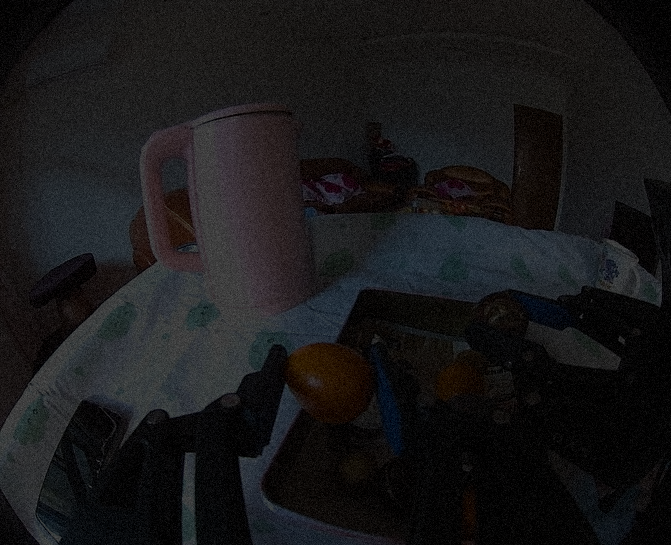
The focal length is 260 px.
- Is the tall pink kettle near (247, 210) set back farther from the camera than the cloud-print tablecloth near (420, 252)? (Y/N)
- N
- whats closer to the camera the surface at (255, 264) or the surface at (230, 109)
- I'd say the surface at (230, 109).
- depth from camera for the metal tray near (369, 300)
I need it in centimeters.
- Close to 24.5 cm.
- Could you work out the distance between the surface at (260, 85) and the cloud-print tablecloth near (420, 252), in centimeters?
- Somewhere around 299.3 cm.
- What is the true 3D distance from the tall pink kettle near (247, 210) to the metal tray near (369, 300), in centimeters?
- 14.8 cm or so.
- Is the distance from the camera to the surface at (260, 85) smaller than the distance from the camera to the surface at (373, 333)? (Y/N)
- N
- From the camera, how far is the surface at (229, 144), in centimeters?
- Roughly 20.2 cm.
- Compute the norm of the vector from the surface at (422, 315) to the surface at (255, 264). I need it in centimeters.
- Just about 17.7 cm.
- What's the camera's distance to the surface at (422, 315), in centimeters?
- 23.7 cm or so.
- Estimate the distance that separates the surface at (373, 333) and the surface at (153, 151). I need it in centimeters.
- About 28.8 cm, straight-line.
